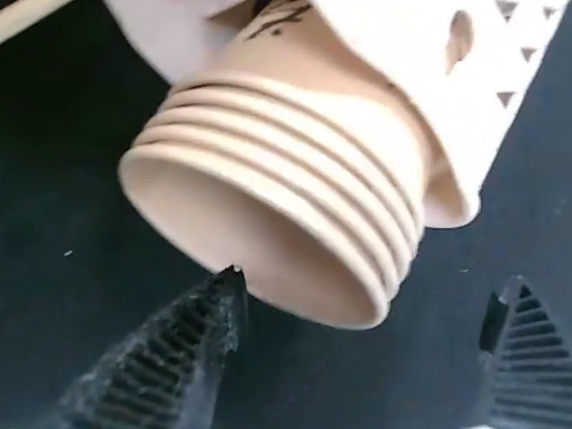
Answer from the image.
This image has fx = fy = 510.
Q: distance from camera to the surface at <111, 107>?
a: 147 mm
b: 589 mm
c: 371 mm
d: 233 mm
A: a
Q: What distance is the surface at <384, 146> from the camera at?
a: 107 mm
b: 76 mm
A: a
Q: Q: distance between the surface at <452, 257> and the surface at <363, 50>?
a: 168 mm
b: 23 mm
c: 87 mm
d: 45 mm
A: a
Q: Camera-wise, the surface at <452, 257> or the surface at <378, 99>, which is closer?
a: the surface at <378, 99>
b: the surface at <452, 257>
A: a
